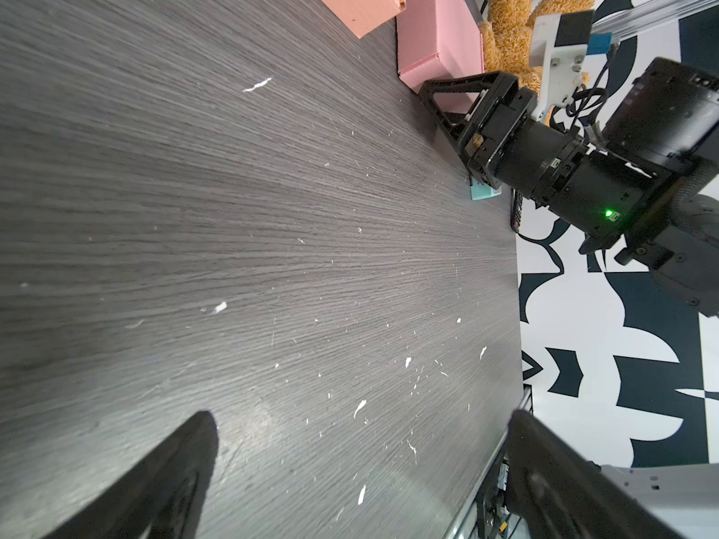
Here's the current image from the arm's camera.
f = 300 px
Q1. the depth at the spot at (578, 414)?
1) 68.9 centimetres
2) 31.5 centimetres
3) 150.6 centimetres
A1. 1) 68.9 centimetres

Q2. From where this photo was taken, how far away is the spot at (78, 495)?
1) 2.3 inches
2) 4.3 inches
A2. 2) 4.3 inches

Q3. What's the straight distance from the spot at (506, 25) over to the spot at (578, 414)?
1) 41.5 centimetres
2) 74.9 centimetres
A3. 2) 74.9 centimetres

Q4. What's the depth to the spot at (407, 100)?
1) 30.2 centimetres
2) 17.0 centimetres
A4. 1) 30.2 centimetres

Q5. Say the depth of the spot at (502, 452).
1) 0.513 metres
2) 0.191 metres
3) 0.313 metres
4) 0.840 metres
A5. 1) 0.513 metres

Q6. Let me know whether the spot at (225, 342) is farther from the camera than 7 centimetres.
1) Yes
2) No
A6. 1) Yes

